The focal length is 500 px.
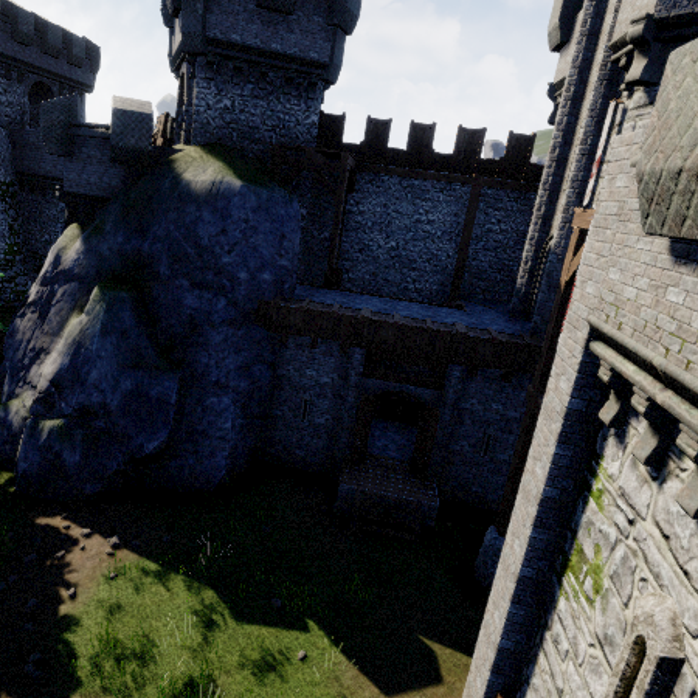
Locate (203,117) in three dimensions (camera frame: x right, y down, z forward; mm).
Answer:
(-5467, -8705, 17639)

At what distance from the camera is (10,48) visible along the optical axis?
2600cm

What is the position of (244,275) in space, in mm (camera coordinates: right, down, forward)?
(-3514, -2472, 15988)

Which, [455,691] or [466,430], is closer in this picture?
[455,691]

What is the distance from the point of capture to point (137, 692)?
941 centimetres

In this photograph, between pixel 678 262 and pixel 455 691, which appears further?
pixel 455 691

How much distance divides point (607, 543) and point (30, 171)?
3384cm

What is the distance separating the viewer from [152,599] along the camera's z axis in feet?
37.4

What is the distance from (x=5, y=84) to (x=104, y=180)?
1748cm

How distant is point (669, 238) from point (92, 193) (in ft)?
60.8

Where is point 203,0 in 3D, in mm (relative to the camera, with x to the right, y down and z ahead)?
(-4972, -11896, 15857)

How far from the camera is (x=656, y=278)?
5.85 m

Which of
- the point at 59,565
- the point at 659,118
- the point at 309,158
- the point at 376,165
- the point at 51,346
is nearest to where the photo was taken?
the point at 659,118

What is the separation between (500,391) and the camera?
53.1ft

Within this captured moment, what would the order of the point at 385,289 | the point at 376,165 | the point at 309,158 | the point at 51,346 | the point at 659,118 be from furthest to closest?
the point at 385,289
the point at 376,165
the point at 309,158
the point at 51,346
the point at 659,118

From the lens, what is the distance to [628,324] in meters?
6.31

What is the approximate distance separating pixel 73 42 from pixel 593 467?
126 feet

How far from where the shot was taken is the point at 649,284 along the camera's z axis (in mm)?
5996

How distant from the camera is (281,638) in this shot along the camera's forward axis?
11171mm

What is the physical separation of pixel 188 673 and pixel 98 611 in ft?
8.44

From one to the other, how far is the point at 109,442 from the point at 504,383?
39.9ft

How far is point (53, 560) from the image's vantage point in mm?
11999

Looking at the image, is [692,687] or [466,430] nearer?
[692,687]
